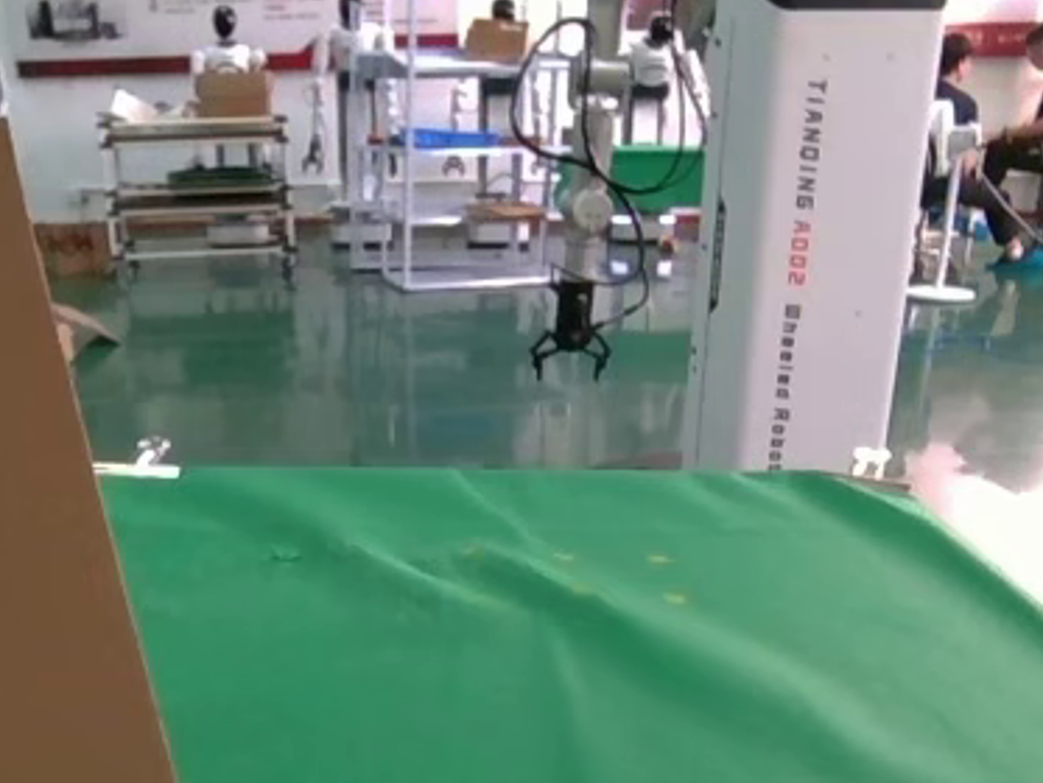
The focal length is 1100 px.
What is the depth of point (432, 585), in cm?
65.8
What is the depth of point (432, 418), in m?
3.555
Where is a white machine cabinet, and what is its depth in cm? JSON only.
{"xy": [812, 185], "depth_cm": 174.2}
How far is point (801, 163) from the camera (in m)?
1.726
